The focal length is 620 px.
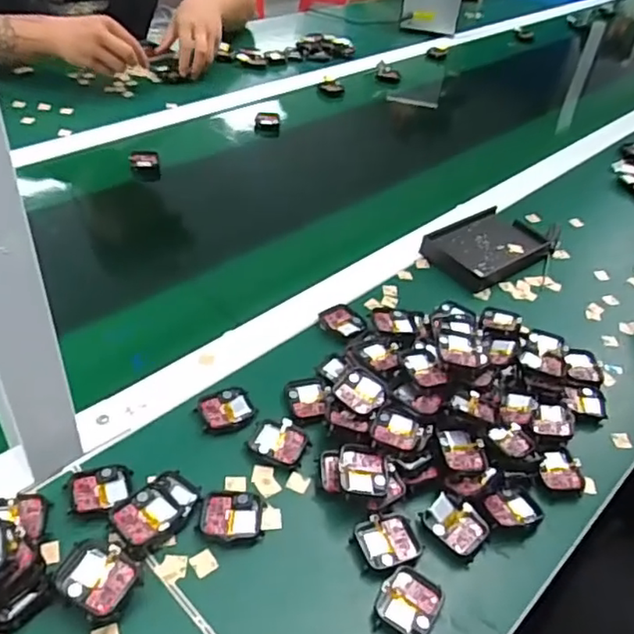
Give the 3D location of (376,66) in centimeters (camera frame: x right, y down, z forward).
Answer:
(11.0, -45.9, 114.2)

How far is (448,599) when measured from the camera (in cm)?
42.3

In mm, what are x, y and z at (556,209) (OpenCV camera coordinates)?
(320, -144, 833)

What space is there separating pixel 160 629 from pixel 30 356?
0.625 feet

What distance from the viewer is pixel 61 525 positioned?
0.431 meters

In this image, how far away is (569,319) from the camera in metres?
0.672

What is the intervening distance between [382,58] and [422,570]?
0.978 m

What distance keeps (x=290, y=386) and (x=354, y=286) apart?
161 mm

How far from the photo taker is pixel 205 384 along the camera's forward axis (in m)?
0.539

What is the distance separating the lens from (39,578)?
38.8 cm

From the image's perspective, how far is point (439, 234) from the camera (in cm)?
73.4

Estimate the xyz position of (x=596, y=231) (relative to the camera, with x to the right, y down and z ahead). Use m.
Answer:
(0.365, -0.111, 0.811)

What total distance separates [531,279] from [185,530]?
1.561ft

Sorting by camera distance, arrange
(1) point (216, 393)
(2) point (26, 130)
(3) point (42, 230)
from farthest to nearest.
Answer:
(3) point (42, 230), (2) point (26, 130), (1) point (216, 393)

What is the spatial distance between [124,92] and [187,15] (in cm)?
17.0

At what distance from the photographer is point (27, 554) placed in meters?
0.389

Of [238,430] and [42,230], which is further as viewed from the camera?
[42,230]

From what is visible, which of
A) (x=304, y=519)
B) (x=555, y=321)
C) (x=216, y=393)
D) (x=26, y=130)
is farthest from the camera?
(x=26, y=130)

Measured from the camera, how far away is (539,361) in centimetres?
56.0

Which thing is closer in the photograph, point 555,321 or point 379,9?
point 555,321

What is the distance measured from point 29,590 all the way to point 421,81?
1.198 metres

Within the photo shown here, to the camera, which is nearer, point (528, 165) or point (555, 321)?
point (555, 321)

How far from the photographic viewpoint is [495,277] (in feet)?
2.299
